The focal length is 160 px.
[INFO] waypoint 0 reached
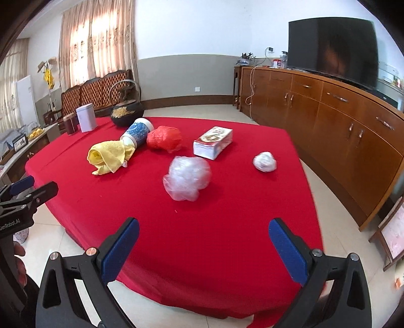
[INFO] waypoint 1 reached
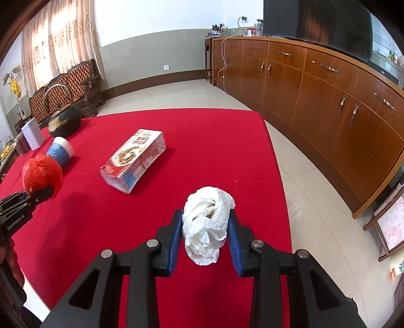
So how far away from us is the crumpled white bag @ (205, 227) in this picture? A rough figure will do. Judging by eye, the crumpled white bag @ (205, 227) is 3 inches from the camera.
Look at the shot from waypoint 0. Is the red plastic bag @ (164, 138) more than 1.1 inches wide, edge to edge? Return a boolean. true
